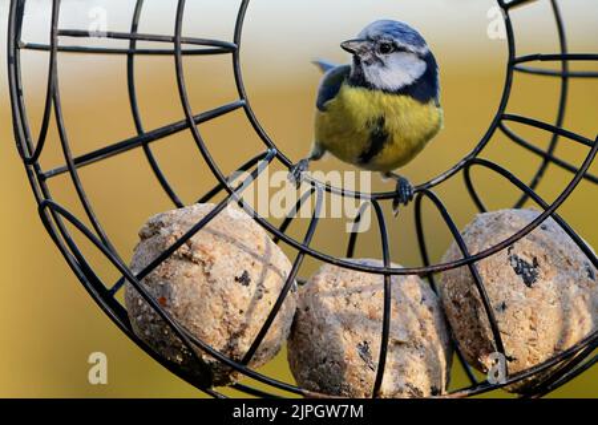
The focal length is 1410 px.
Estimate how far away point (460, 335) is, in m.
0.490
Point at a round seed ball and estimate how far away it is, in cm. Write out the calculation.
Location: (211, 288)
Endpoints: (156, 217), (267, 360)
Size in the image = √((267 − 156)² + (360 − 217)²) = 181 px
Physical size ≈ 6.0 cm
Depth = focal length × physical size / size in the image = 1410 × 6.0 / 181 = 46.7 cm
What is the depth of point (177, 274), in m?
0.469
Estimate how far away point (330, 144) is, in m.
0.583
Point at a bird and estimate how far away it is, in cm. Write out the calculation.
Location: (378, 105)
Endpoints: (356, 166), (405, 24)
Size in the image = √((405 − 356)² + (166 − 24)²) = 150 px
Physical size ≈ 6.0 cm
Depth = focal length × physical size / size in the image = 1410 × 6.0 / 150 = 56.4 cm
